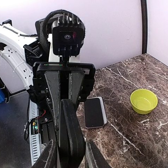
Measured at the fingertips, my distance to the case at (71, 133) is 1.6 cm.
